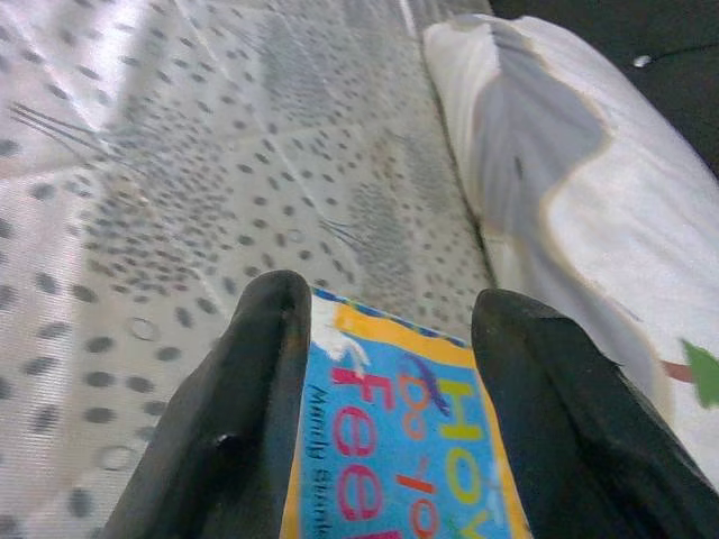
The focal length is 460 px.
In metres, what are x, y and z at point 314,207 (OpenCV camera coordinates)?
(-0.029, -0.037, 0.276)

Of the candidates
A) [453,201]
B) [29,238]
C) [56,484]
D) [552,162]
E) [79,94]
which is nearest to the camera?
[56,484]

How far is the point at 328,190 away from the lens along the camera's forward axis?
29.4 cm

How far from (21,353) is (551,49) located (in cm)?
47.3

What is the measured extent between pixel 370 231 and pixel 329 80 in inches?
5.49

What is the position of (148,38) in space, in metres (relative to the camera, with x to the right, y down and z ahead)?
(-0.114, -0.122, 0.243)

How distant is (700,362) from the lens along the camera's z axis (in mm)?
278

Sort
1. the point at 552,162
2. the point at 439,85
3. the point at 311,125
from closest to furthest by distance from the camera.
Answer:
the point at 311,125 → the point at 552,162 → the point at 439,85

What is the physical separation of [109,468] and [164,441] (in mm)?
107

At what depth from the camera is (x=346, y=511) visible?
7.76 inches

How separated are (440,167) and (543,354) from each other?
0.394 meters

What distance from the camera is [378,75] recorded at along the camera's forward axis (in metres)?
0.435

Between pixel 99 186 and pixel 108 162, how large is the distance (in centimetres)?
1.4

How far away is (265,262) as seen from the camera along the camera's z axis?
0.230m

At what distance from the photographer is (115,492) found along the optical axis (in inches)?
5.68

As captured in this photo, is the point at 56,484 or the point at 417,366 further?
the point at 417,366

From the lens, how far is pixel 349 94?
376 millimetres

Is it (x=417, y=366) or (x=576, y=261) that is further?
(x=576, y=261)

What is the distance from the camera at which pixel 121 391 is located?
0.158 metres

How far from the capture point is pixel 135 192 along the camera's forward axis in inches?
7.73

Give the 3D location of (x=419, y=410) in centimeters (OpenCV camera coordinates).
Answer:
(3.2, 8.1, 26.1)

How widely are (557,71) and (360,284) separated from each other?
29.8 centimetres

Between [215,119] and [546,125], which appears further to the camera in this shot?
[546,125]
